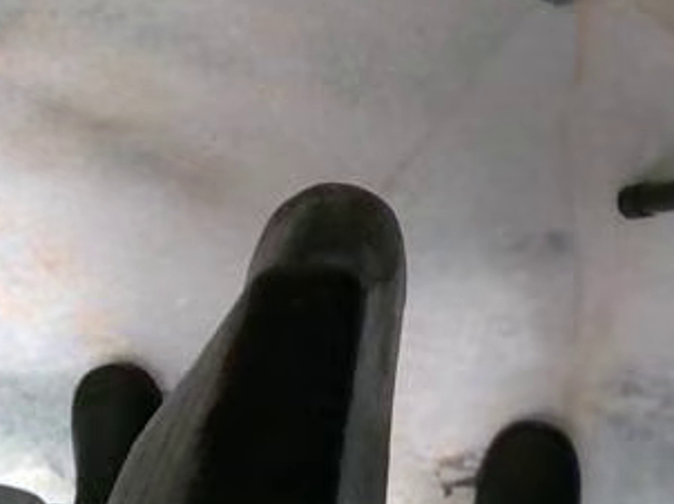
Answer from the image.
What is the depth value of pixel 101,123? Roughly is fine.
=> I'd estimate 71cm.
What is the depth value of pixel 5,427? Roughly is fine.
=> 72cm.
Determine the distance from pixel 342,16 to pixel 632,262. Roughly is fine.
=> They're about 28cm apart.
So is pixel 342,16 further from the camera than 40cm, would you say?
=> yes
